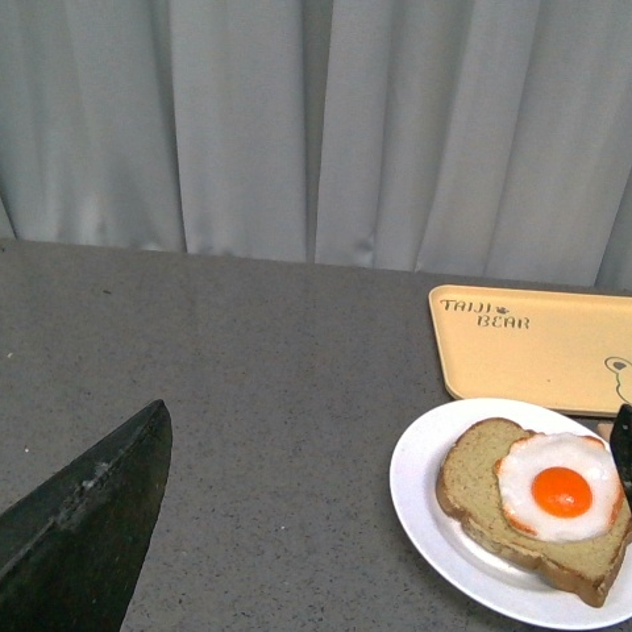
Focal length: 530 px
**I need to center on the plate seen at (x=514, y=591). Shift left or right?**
right

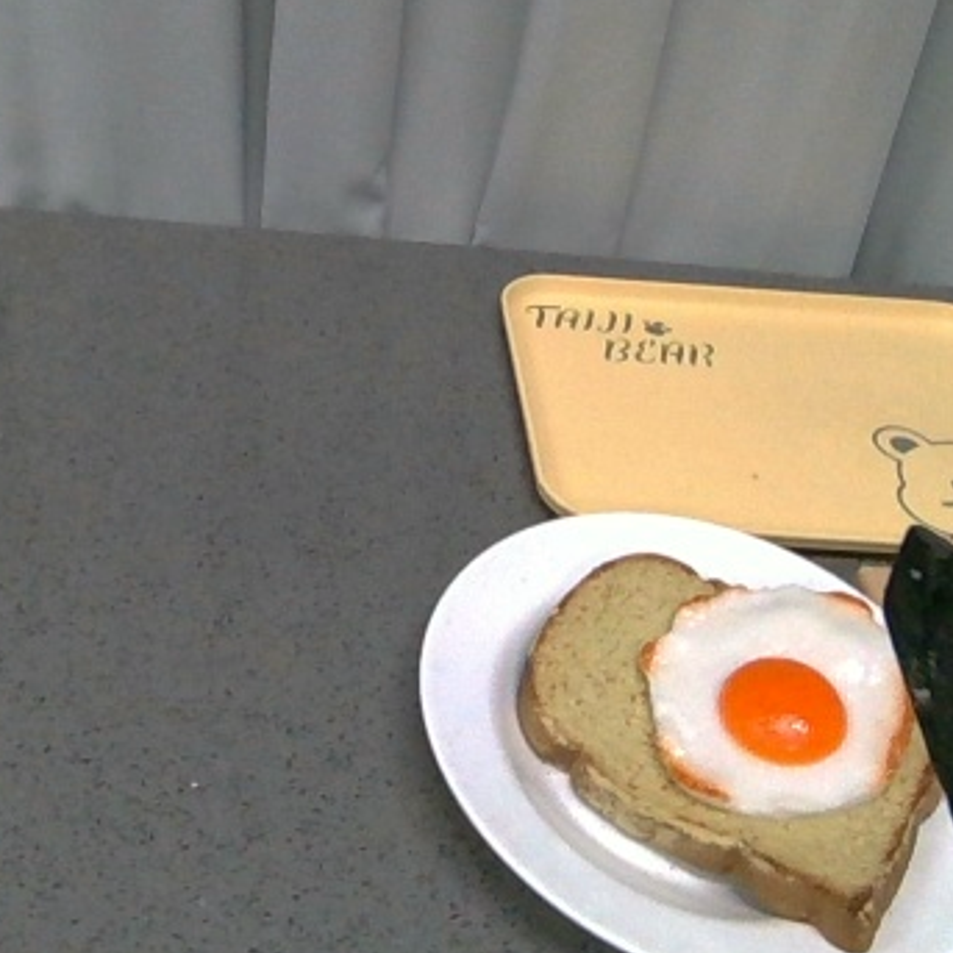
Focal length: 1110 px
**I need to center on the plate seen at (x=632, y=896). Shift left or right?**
right

